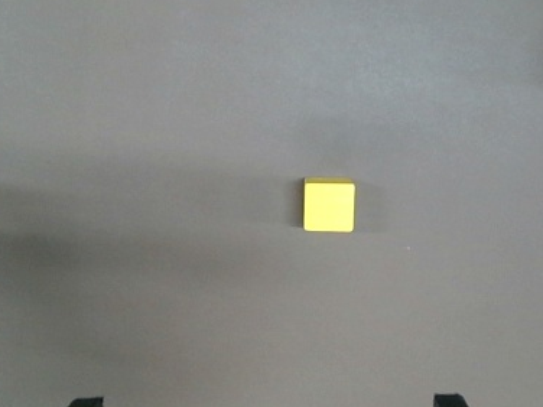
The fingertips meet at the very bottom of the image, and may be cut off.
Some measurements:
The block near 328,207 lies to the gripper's right.
